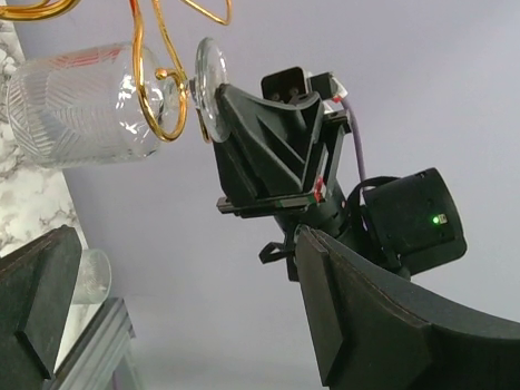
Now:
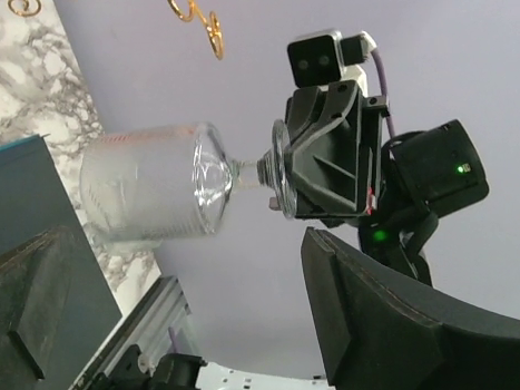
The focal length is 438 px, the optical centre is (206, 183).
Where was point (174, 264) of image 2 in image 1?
[120, 286]
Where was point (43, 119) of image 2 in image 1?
out of view
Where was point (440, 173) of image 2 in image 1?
moved
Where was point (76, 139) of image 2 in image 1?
[13, 153]
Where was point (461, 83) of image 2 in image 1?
[470, 145]
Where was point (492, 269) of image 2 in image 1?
hidden
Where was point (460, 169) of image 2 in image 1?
moved
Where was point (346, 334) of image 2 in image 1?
on the gripper
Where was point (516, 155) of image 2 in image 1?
[510, 229]
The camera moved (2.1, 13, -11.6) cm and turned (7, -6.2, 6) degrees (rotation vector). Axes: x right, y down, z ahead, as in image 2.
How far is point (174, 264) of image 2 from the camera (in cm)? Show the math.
Match in image 1: (120, 286)
Lens distortion: small
With the camera's turn undone = (120, 286) rotated by (-7, 6.2, -6) degrees = (180, 349)
Shift in y = 349 - 264 = 85 px
Pixels from centre = 349 - 183 = 166 px
Depth = (focal length · move down - pixels from centre · move ahead) / shift = (438 · 13 - 166 · (-11.6)) / 85 = (5694 - (-1925.6)) / 85 = 7619.6 / 85 = 89.6 cm
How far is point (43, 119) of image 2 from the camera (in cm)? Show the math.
Match in image 1: out of view, so can't triangulate
Depth ≈ 66.7 cm
